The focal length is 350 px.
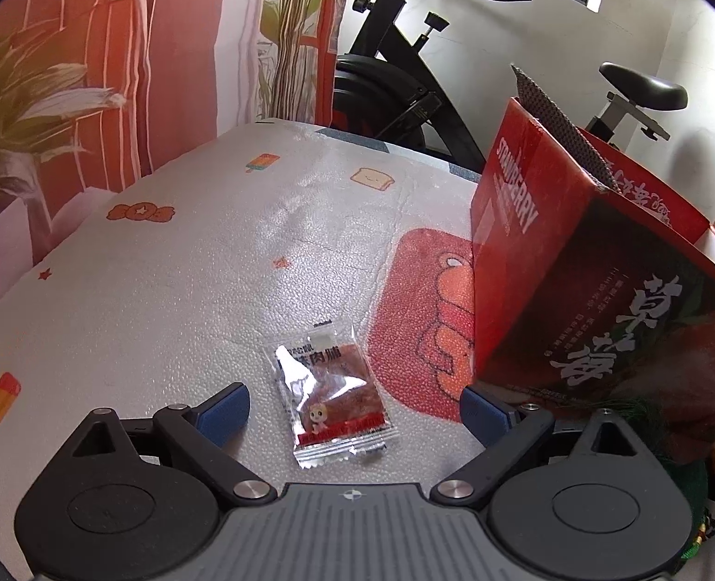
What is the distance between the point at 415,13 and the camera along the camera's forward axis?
2.562 feet

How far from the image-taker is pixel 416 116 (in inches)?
28.36

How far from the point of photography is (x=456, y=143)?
770 mm

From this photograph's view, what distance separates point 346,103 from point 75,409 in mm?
821

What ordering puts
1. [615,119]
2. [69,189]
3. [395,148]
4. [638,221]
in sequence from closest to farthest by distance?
[638,221] → [69,189] → [395,148] → [615,119]

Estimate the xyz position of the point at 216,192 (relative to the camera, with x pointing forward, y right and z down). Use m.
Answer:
(0.277, -0.123, -0.087)

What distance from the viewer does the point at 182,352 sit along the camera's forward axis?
0.536ft

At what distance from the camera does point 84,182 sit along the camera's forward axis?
8.10 inches

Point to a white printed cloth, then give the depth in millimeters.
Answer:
(174,290), 191 millimeters

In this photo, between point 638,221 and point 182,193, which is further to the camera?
point 182,193

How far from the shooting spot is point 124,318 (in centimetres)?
16.8

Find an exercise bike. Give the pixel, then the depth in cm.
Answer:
(406, 86), 69.5 cm

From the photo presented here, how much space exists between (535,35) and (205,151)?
1002mm

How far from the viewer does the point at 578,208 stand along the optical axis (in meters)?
0.113

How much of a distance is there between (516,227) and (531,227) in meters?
0.025

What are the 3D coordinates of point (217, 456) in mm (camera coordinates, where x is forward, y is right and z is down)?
(69, -32, 38)

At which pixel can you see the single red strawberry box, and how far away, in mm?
(568, 271), 127 mm

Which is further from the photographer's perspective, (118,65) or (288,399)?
(118,65)

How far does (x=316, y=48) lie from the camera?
0.504 m

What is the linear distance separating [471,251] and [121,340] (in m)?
0.268
